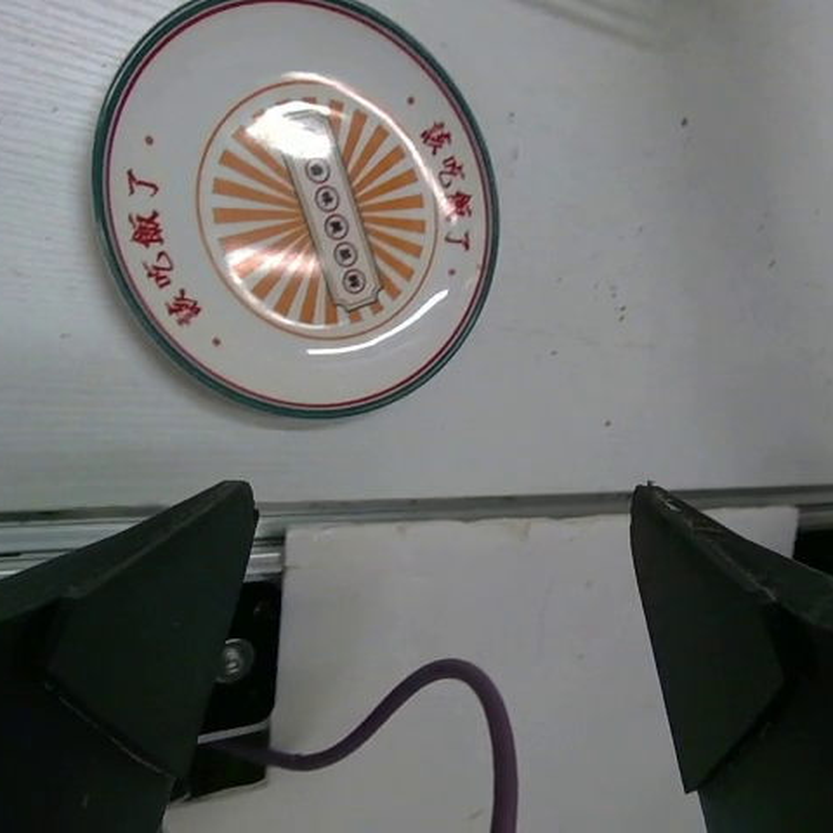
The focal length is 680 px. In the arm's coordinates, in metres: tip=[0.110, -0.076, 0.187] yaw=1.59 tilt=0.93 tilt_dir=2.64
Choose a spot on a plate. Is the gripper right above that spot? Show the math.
Plate: pixel (295, 207)
Where the gripper would land: (226, 419)
Error right in the image ~ 0.030 m
Error up in the image ~ 0.091 m
Image right, in the arm's axes = (cos(yaw), sin(yaw)) = (cos(1.59), sin(1.59)) = (-0.019, 1.000)
Image up, in the arm's axes = (-sin(yaw), cos(yaw)) = (-1.000, -0.019)
Move = error right * image right + error up * image up = 0.030 * (-0.019, 1.000) + 0.091 * (-1.000, -0.019) = (-0.092, 0.028) m
New position = tip + move = (0.110, -0.076) + (-0.092, 0.028) = (0.018, -0.048) m
Length of the move = sqrt((-0.092)**2 + 0.028**2) = 0.096 m
Lined up (within 0.02 m)? 0.096 >= 0.02, so no
